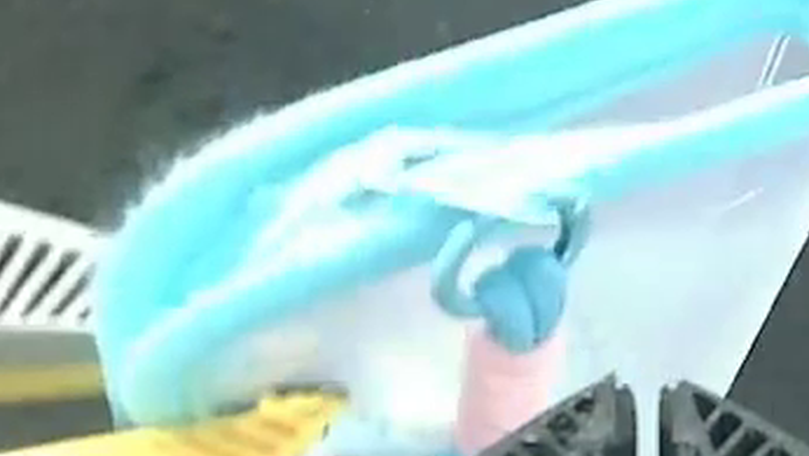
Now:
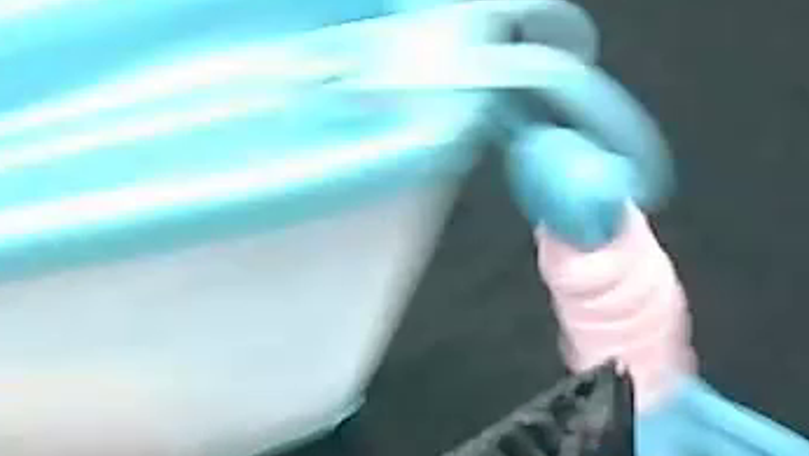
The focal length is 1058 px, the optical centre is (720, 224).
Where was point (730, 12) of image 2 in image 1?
out of view
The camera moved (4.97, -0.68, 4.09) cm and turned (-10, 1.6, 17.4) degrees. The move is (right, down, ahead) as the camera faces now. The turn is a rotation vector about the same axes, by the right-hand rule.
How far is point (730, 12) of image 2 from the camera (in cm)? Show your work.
In image 1: out of view, so can't triangulate
Estimated depth ≈ 37.7 cm
